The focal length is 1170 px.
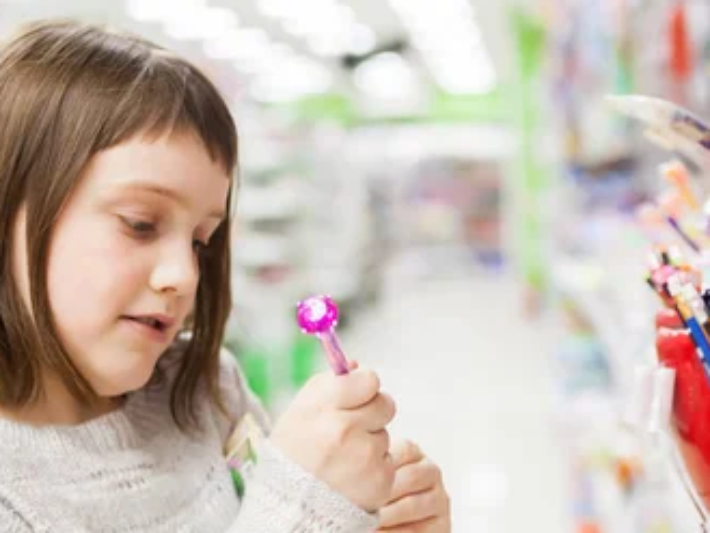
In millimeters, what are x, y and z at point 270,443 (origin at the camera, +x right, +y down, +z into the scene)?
(-62, 130, 870)

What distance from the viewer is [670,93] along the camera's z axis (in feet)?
10.1

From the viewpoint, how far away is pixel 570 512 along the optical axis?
4.90m

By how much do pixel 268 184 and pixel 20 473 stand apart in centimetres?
814

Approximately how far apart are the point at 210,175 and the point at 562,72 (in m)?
5.25

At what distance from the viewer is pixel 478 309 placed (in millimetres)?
13367

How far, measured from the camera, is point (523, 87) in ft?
40.4

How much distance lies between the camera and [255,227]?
29.9 ft

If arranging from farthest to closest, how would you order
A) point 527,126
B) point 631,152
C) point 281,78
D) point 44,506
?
1. point 281,78
2. point 527,126
3. point 631,152
4. point 44,506

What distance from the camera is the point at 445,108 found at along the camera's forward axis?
21.0 meters

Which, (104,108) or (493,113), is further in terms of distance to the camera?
(493,113)

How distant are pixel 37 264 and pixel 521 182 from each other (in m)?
11.8

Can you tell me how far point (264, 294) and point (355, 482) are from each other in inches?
279

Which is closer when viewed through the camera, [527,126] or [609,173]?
[609,173]

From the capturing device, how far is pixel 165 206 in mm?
993

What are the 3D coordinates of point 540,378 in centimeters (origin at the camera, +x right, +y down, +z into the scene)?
(133, 80, 835)

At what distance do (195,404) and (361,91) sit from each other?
1815 centimetres

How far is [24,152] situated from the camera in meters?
1.00

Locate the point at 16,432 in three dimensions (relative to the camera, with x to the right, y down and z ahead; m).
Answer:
(-0.29, 0.14, 1.01)

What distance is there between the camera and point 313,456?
2.79 feet

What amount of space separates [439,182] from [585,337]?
52.2 feet

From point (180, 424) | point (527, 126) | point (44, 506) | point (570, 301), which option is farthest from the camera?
point (527, 126)

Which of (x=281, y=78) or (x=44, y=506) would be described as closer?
(x=44, y=506)
